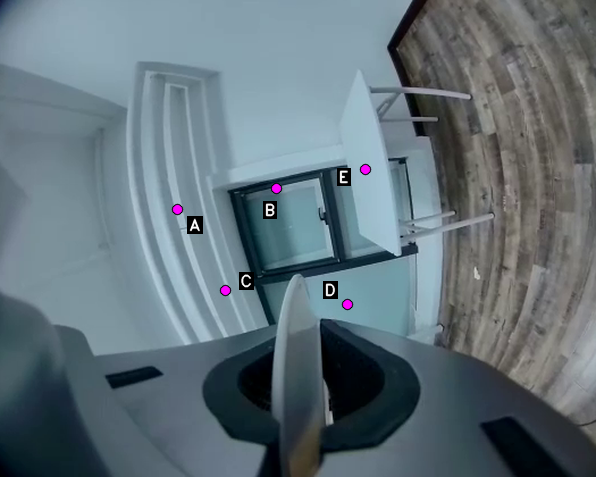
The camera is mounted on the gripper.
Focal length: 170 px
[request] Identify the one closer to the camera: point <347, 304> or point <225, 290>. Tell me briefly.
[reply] Point <225, 290>, by the look of it.
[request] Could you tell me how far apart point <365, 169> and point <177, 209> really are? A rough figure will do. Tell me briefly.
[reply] About 4 feet.
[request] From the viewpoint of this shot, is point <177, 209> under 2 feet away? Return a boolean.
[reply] False
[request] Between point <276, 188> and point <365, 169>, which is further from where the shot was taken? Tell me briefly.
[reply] I'd go with point <276, 188>.
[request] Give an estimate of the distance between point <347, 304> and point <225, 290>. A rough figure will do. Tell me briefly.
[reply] They're about 4 feet apart.
